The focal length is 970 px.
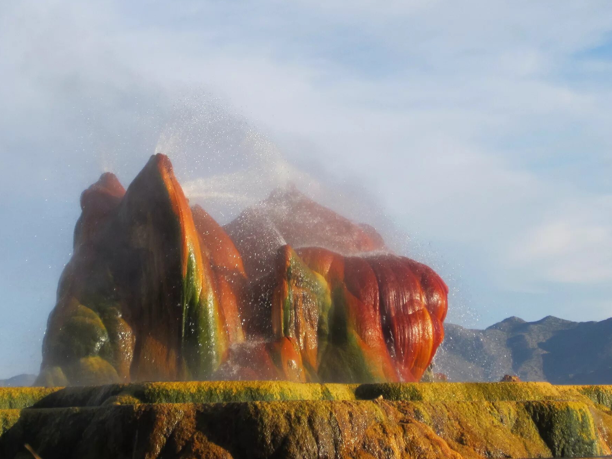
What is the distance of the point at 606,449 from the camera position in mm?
15077

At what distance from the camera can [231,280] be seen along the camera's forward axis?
2008cm

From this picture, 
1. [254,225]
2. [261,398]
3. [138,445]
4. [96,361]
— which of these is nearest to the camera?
[138,445]

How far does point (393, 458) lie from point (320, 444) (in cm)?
93

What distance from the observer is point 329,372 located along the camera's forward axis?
66.8 ft

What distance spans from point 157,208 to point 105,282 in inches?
72.8

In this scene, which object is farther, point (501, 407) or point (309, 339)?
point (309, 339)

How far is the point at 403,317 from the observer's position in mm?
21730

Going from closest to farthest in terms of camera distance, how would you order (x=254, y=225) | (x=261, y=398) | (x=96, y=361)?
(x=261, y=398) < (x=96, y=361) < (x=254, y=225)

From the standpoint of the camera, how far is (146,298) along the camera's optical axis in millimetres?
18987

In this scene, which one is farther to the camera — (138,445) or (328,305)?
(328,305)

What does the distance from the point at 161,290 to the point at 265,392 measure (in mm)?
5761

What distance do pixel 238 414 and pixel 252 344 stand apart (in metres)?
8.16

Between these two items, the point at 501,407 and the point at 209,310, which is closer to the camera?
the point at 501,407

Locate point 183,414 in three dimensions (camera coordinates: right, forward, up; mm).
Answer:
(-1414, 11241, -2121)

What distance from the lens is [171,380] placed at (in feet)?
58.3

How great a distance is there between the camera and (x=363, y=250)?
23.0 metres

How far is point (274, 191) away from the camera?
23.3 meters

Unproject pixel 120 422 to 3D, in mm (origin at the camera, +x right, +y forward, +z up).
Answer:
(-2184, 11519, -2276)

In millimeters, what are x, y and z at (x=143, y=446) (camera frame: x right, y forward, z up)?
(-1849, 11123, -2470)

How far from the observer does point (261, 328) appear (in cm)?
1998

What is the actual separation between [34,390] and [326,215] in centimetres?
993

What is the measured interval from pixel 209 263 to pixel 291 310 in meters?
1.94
